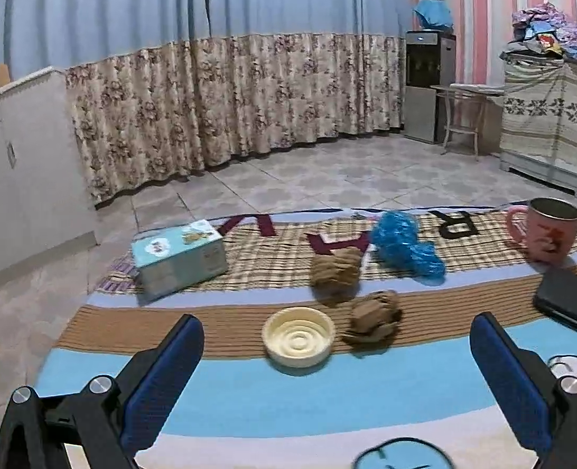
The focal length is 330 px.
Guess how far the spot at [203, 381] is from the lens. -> approx. 0.255 meters
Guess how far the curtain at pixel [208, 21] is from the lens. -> approx. 1.859 meters
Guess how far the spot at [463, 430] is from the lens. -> approx. 0.180 meters
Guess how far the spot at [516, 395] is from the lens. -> approx. 0.063 meters
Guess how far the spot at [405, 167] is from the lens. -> approx. 2.096 meters
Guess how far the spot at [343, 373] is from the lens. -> approx. 0.251 meters
